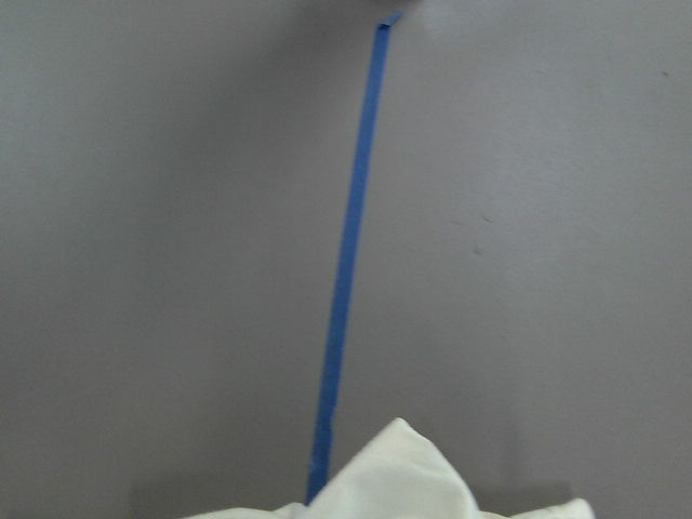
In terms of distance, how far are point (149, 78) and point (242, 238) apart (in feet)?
0.450

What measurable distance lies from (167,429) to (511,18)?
33.6 centimetres

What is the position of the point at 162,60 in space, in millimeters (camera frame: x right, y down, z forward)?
(-127, -136, 343)

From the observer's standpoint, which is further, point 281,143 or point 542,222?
point 281,143

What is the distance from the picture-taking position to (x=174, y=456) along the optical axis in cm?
25.9

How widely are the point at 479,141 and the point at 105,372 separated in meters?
0.257

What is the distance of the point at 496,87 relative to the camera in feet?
1.061

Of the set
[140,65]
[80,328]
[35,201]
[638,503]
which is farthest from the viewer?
[140,65]

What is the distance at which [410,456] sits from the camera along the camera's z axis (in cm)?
23.3

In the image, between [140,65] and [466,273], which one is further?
[140,65]

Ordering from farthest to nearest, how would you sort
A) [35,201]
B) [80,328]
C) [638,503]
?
[35,201]
[80,328]
[638,503]

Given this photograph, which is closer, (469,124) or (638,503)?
(638,503)

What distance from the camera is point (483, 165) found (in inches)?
12.04

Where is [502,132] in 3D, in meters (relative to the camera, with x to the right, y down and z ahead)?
(0.097, -0.078, 0.312)

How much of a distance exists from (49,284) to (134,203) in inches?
2.67

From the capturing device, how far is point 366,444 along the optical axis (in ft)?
0.840

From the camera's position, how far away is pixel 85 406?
0.886ft

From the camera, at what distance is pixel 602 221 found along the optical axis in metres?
0.291

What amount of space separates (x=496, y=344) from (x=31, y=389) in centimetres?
25.6

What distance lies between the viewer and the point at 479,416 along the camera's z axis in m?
0.257

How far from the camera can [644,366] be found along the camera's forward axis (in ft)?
0.862

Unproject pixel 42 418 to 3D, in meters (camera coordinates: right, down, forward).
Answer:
(-0.164, 0.087, 0.269)

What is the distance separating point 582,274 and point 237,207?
20.5 centimetres
